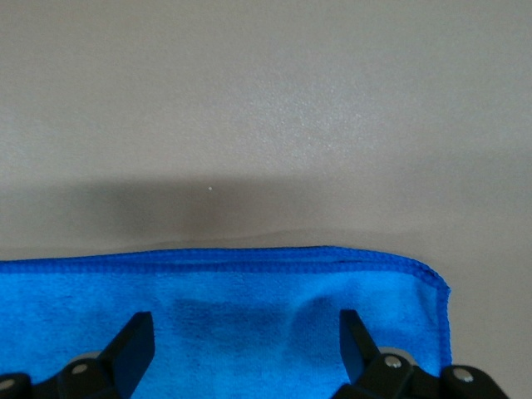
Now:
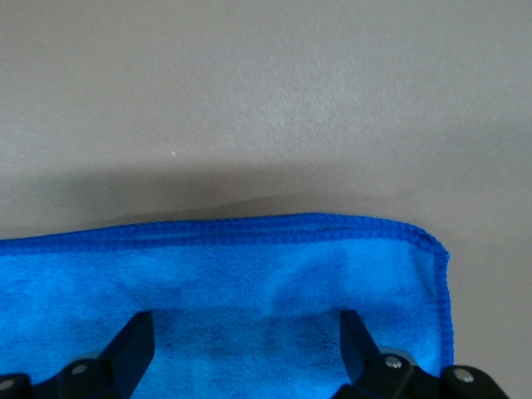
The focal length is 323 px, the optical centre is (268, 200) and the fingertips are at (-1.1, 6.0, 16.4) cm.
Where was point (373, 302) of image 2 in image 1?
[381, 328]
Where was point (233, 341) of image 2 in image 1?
[254, 359]
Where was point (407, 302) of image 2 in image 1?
[411, 330]
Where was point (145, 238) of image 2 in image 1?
[180, 262]
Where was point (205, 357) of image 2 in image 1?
[227, 373]
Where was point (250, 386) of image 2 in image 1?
out of view
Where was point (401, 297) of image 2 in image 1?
[405, 324]
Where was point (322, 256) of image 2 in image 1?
[338, 285]
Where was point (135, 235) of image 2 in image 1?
[171, 260]
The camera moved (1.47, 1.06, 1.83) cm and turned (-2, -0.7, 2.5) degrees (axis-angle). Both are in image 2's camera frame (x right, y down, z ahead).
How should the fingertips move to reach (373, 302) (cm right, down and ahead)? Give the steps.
In image 1: (381, 328)
Lens distortion: small
Corrected for the turn = (381, 328) rotated by (2, 0.7, -2.5) degrees = (389, 311)
Shift in x = 389 - 373 = 16 px
Pixels from centre = 389 - 268 = 121 px
Depth = (focal length · move right - pixels from centre · move ahead) / shift = (323 · 1.47 - 121 · 1.83) / 16 = (474.81 - 221.43) / 16 = 253.38 / 16 = 15.8 cm
Right of the camera = (x - centre x) · depth / focal length = (373 - 268) · 15.8 / 323 = 5.1 cm
Down from the camera = (y - centre y) · depth / focal length = (302 - 200) · 15.8 / 323 = 5.0 cm
From the fingertips = (right, down, depth) - fingertips = (5.1, 5.0, 15.8) - (-1.1, 6.0, 16.4) = (6.2, -1.0, -0.6) cm
Between the fingers? no
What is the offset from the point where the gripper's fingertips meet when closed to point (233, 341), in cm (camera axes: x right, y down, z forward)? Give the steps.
In image 1: (254, 359)
Lens distortion: small
Corrected for the turn = (254, 359) rotated by (2, 0.7, -2.5) degrees = (265, 346)
Shift in x = 265 - 233 = 32 px
Pixels from centre = 265 - 268 = -3 px
Depth = (focal length · move right - pixels from centre · move ahead) / shift = (323 · 1.47 - (-3) · 1.83) / 32 = (474.81 - (-5.49)) / 32 = 480.3 / 32 = 15.0 cm
Right of the camera = (x - centre x) · depth / focal length = (233 - 268) · 15.0 / 323 = -1.6 cm
Down from the camera = (y - centre y) · depth / focal length = (341 - 200) · 15.0 / 323 = 6.5 cm
From the fingertips = (right, down, depth) - fingertips = (-1.6, 6.5, 15.0) - (-1.1, 6.0, 16.4) = (-0.5, 0.5, -1.4) cm
Between the fingers? yes
